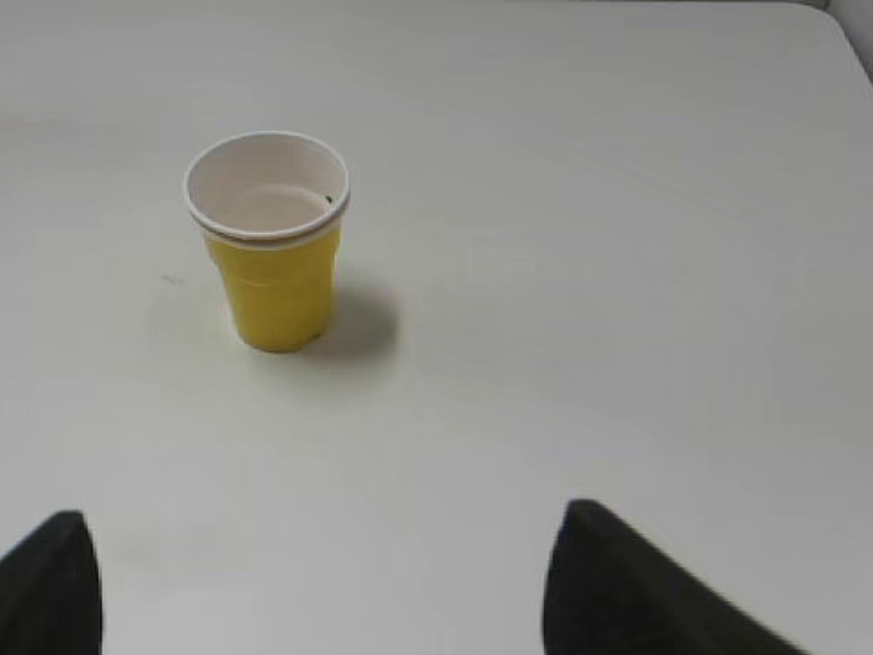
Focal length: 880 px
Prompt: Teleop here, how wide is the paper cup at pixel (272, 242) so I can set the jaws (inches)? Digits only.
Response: 2

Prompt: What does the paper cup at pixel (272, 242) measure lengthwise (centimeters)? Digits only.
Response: 10

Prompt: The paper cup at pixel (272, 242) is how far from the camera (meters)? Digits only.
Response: 0.35

